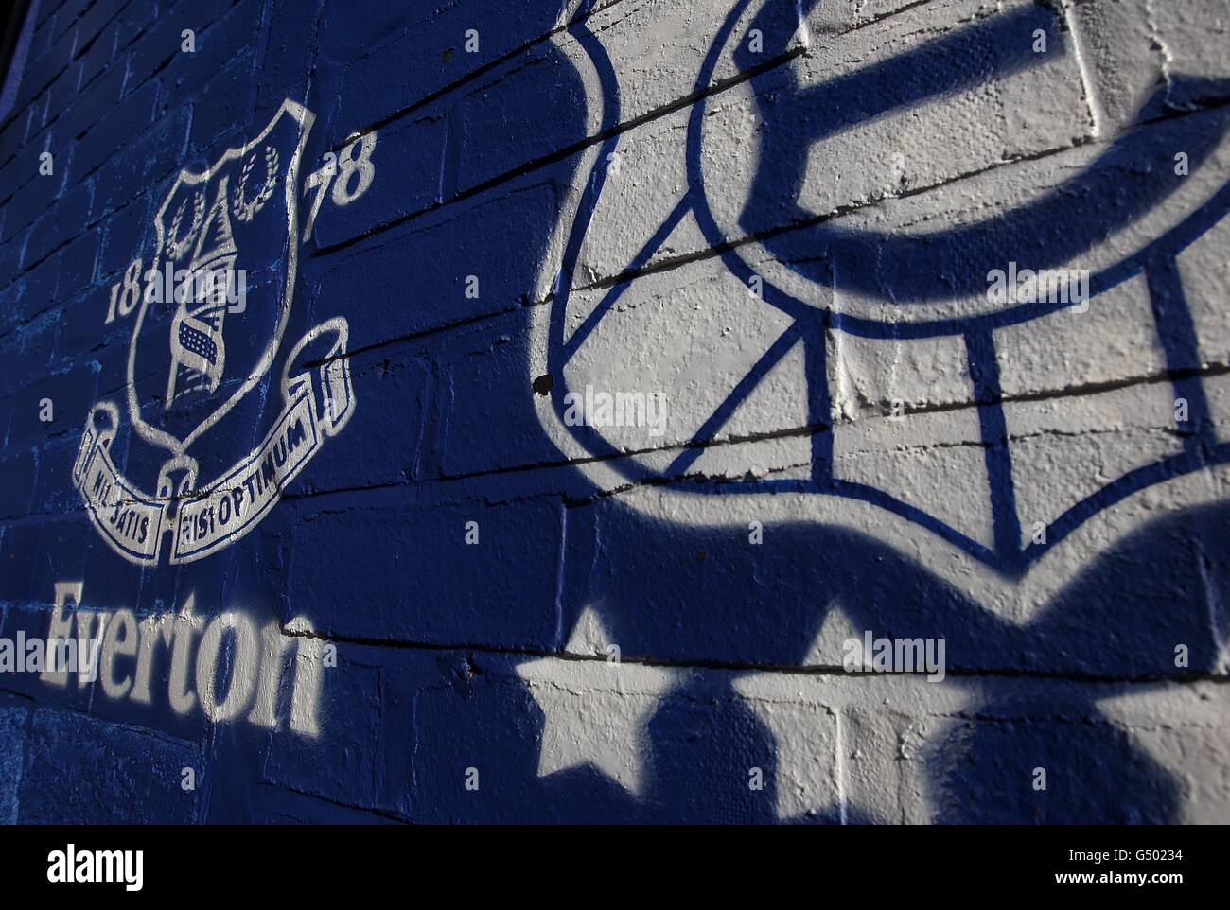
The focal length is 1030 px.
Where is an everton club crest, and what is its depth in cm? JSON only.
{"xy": [217, 363], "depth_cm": 62.7}
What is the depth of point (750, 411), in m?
0.404
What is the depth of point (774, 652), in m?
0.384
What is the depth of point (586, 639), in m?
0.426
